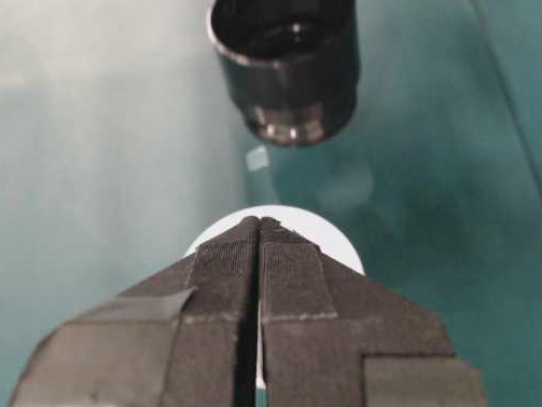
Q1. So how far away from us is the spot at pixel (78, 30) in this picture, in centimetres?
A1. I'd estimate 48 centimetres.

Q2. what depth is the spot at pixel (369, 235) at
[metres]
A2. Estimated at 0.38 metres.

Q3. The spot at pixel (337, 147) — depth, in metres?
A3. Looks like 0.41 metres.

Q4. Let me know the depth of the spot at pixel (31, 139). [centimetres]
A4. I'd say 43 centimetres.

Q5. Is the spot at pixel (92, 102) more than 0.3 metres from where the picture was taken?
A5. yes

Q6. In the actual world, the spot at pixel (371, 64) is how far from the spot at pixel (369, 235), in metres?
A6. Close to 0.12 metres.

